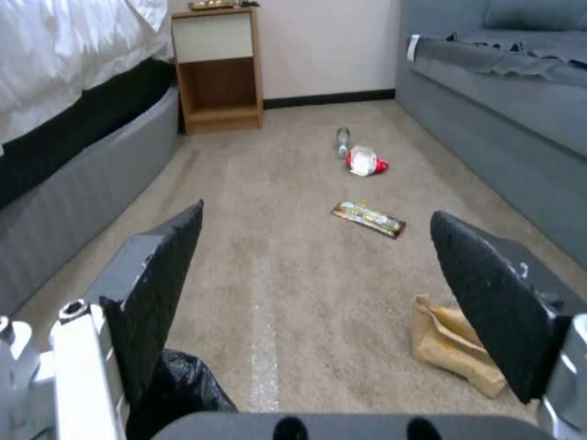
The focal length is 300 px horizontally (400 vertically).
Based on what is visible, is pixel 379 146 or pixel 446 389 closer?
pixel 446 389

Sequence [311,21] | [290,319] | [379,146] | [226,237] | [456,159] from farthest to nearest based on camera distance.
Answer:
[311,21] → [379,146] → [456,159] → [226,237] → [290,319]

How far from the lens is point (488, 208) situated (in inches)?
35.10

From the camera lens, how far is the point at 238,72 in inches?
66.84

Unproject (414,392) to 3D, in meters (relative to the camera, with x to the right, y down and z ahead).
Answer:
(0.199, 0.216, 0.491)

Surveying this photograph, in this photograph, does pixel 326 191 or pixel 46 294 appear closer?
pixel 46 294

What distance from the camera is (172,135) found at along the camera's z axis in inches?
52.57

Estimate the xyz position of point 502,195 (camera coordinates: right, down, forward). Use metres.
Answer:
(0.647, -0.053, 0.916)

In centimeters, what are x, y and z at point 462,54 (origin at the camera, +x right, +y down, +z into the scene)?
(60.5, -44.3, 106.3)

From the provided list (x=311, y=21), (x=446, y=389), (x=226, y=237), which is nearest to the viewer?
(x=446, y=389)

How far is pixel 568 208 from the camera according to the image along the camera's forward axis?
27.38 inches

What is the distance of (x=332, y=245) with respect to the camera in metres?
0.795

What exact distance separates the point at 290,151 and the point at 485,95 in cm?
73.0

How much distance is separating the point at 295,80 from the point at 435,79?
32.73 inches

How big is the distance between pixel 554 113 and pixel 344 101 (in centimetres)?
126.6

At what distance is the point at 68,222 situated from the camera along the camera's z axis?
0.787 metres

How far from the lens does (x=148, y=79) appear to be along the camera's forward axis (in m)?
1.234

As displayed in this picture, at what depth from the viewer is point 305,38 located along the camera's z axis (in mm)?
1736

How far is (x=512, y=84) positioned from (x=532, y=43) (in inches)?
8.21

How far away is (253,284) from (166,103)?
2.937 ft

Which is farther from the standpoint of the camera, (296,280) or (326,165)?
(326,165)

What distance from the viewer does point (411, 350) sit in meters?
0.541

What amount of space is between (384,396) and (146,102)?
116.8cm
